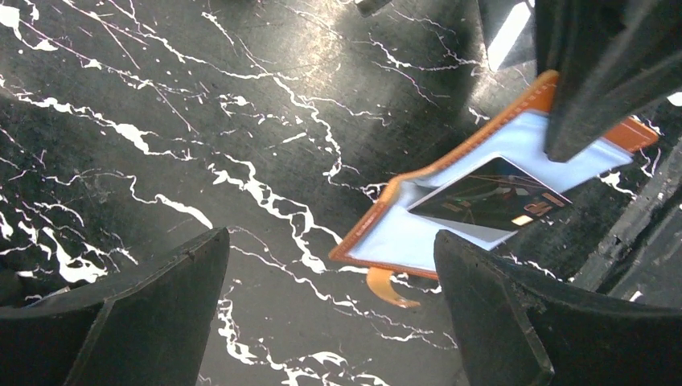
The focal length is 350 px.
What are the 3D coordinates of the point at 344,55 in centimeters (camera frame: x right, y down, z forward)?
(0.7, -9.4, 23.1)

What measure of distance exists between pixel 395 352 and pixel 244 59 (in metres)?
0.255

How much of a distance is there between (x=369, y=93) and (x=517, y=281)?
0.579 ft

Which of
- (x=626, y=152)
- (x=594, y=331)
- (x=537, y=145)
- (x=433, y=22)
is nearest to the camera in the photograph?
(x=594, y=331)

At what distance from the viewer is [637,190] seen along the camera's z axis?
24.6 centimetres

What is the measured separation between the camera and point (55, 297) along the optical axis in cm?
7.7

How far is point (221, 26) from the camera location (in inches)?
9.00

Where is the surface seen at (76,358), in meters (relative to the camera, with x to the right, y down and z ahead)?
(-0.048, 0.030, 0.063)

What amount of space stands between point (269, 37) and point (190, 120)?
0.262 feet

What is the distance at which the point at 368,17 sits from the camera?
0.734 feet

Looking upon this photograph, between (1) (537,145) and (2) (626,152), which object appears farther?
(2) (626,152)

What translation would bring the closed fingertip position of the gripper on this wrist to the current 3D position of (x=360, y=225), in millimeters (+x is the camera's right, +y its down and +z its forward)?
(17, -1, 50)

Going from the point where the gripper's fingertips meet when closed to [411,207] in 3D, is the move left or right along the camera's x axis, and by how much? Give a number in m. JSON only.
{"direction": "right", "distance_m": 0.043}

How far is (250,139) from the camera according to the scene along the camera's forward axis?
24.8 centimetres

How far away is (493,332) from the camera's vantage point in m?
0.096

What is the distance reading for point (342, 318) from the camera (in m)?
0.283

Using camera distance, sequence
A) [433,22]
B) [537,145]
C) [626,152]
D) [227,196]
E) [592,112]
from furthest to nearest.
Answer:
[227,196]
[433,22]
[626,152]
[537,145]
[592,112]

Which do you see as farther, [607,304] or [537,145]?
[537,145]

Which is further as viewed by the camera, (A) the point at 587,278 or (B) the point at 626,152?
(A) the point at 587,278

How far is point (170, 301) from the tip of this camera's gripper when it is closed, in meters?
0.068

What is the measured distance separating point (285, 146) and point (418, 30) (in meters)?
0.118

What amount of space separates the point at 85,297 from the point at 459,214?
0.546ft

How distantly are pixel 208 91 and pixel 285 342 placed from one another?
20.8cm

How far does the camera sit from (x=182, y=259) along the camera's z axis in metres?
0.107

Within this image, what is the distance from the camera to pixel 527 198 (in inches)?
7.06

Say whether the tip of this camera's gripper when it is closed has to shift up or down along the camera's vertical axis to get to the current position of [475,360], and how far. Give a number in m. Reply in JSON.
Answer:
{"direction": "down", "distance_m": 0.034}

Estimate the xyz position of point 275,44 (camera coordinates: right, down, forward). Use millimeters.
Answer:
(-39, -101, 230)
